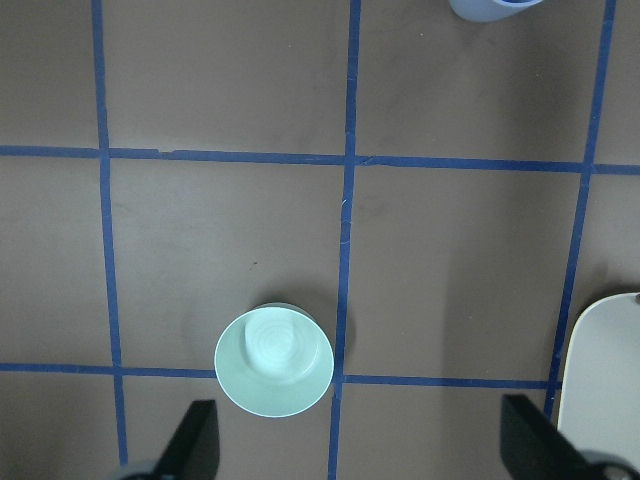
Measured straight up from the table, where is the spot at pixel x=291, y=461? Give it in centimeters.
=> 0.0 centimeters.
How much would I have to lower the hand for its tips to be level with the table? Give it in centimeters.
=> 32.4 centimeters.
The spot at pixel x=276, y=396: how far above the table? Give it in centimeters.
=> 2.0 centimeters.
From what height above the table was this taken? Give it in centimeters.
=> 46.7 centimeters.
